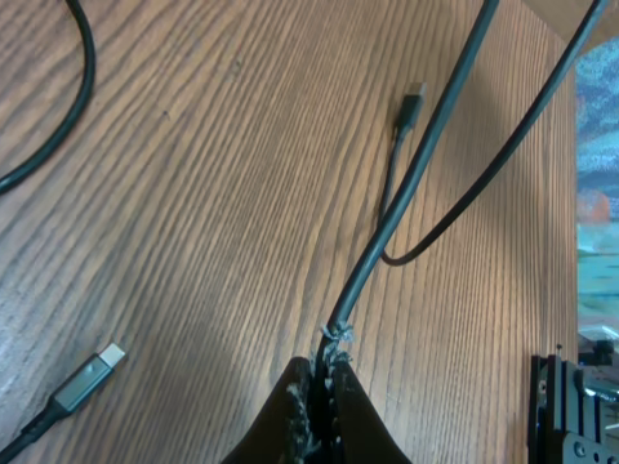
In the comparison between point column 464, row 259 and point column 54, row 145, the closer to the camera is point column 54, row 145.
In this image, the depth of point column 326, row 150 is roughly 278 mm.
The scene depth at point column 543, row 68 is 457 mm.
Measured in 3D, the distance from point column 464, row 259 to point column 442, row 276 is 29 mm.
The scene depth at point column 283, row 344 is 226 mm.
The actual distance between point column 326, row 150 and point column 543, row 68 is close to 335 mm.
Along the camera's viewing axis, point column 442, row 276 is 295 mm out.
In this image, the depth of point column 146, row 170 is roughly 218 mm.
